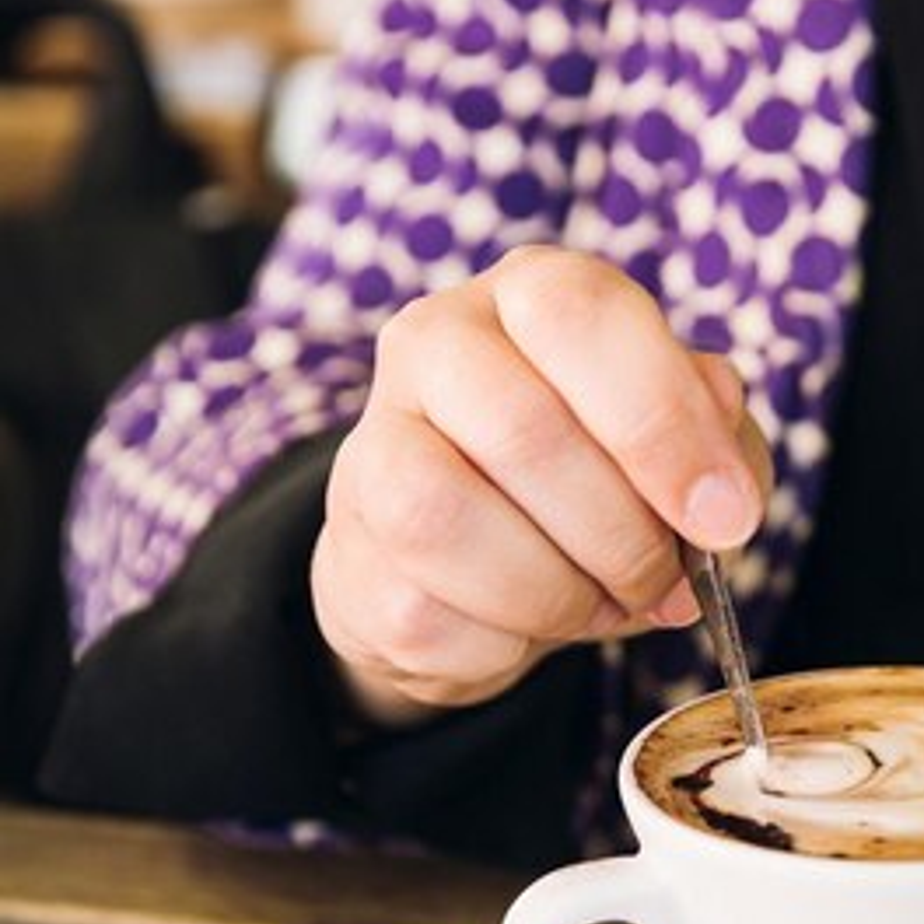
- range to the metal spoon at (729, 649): 696 millimeters
